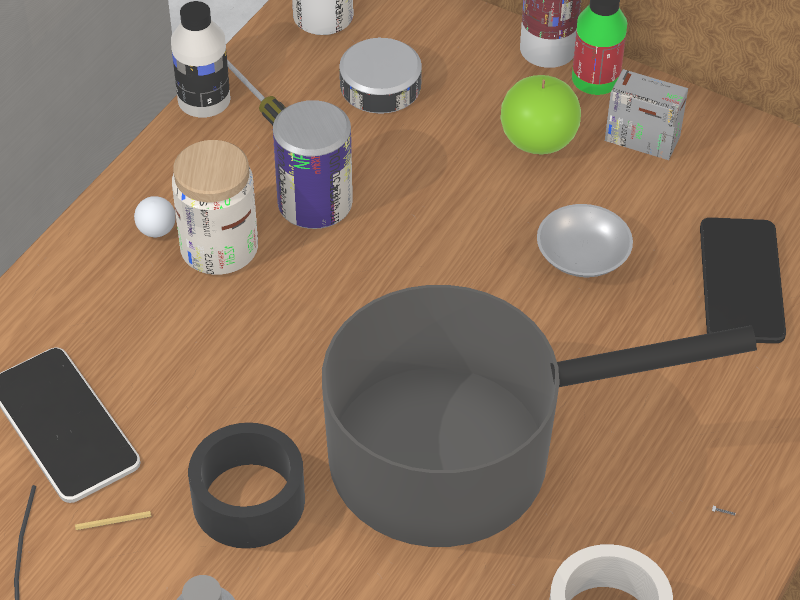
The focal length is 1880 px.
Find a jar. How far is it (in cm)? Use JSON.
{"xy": [215, 207], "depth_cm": 172.2}
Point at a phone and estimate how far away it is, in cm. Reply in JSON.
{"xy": [742, 277], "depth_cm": 179.0}
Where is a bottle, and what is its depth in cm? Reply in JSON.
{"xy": [599, 47], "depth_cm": 191.0}
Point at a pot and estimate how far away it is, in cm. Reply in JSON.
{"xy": [459, 408], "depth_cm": 169.4}
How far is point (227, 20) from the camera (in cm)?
331.2
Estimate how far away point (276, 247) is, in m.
1.82
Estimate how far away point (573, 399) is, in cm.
170.6
